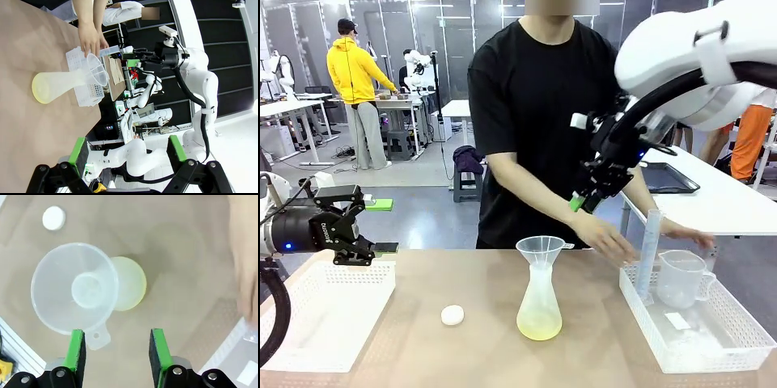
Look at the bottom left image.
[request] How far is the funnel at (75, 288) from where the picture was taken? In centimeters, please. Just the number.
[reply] 28.0
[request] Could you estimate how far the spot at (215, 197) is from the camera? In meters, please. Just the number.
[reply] 0.386
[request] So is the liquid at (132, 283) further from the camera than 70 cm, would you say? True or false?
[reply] False.
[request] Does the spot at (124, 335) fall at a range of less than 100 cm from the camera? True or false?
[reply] True.
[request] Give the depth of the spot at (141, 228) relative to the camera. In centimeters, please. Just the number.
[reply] 42.2
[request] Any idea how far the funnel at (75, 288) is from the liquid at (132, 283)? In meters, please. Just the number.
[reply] 0.160
